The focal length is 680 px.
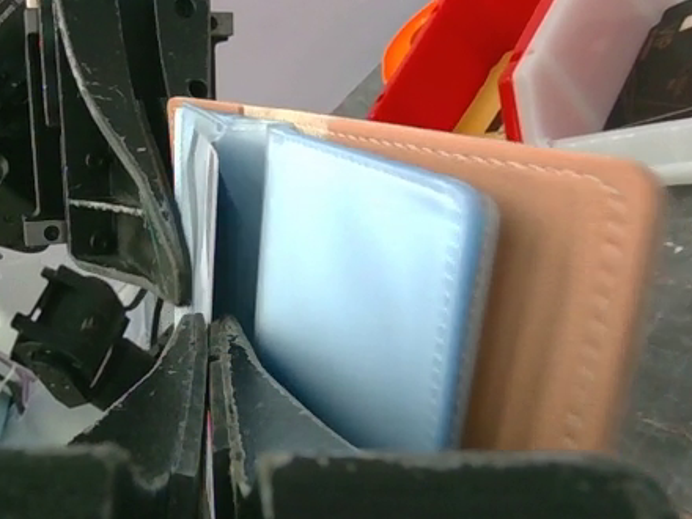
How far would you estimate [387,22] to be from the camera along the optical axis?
31.32 inches

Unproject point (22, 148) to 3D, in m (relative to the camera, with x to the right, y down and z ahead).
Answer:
(-0.168, -0.058, 0.330)

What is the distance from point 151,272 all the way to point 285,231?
8.9 cm

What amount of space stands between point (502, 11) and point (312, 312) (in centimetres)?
45.0

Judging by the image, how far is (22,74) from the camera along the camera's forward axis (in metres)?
0.289

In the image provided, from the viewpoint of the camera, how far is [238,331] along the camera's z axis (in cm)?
12.9

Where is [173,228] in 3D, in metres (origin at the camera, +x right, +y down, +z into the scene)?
(-0.049, -0.009, 0.190)

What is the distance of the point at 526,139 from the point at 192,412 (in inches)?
13.05

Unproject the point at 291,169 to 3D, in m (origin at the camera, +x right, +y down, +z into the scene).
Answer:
(-0.010, -0.017, 0.128)

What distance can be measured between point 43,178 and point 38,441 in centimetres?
57.4

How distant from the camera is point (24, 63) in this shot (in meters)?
0.287

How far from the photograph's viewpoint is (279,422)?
0.087 metres

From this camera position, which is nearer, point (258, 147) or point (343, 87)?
point (258, 147)

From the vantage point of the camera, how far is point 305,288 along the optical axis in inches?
4.93

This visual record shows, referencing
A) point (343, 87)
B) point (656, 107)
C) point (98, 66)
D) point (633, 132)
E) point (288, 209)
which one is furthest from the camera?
point (343, 87)

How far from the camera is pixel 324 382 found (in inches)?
4.78

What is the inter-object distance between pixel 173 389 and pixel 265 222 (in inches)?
2.01

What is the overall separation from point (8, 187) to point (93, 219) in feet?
0.407

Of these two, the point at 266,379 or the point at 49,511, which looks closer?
the point at 49,511

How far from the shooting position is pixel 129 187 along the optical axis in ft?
0.731

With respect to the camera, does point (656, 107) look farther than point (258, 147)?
Yes

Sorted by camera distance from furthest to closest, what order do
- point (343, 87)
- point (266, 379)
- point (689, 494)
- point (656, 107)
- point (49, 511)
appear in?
point (343, 87)
point (656, 107)
point (689, 494)
point (266, 379)
point (49, 511)

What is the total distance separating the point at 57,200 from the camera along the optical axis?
24.7 centimetres
